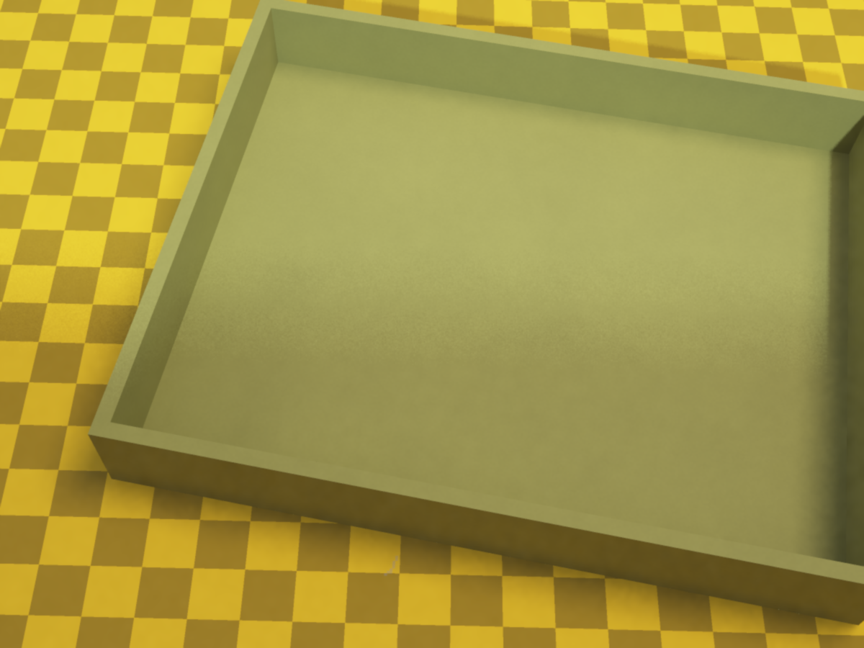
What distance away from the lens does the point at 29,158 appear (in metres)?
0.344

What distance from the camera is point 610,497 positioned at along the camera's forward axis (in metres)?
0.286

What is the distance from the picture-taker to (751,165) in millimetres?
344

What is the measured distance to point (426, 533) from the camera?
0.279 m

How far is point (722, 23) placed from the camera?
0.380 metres

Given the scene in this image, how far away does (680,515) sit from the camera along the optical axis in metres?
0.284

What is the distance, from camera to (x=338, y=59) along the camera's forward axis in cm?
35.6

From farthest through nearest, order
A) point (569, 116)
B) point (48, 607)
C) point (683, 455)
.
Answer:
1. point (569, 116)
2. point (683, 455)
3. point (48, 607)

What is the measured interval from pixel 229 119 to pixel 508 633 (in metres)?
0.159

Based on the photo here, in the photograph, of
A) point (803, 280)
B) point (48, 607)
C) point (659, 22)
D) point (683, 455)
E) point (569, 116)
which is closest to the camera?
point (48, 607)

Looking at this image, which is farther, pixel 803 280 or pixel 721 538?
pixel 803 280

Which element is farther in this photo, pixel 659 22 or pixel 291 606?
pixel 659 22

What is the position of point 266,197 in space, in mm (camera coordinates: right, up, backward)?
(-48, 37, -334)

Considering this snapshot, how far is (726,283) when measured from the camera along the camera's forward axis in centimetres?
32.1

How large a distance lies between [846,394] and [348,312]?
13.5cm

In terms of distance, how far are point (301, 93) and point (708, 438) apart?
163 millimetres

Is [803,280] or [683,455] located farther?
[803,280]

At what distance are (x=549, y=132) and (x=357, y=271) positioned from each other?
3.03 inches

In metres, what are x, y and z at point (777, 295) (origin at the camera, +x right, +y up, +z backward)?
(0.097, 0.008, -0.319)

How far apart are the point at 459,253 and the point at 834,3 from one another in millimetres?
166

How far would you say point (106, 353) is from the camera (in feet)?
1.013

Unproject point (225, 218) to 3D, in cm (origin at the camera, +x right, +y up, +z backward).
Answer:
(-6.0, 3.0, -33.0)

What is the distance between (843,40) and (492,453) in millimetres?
194
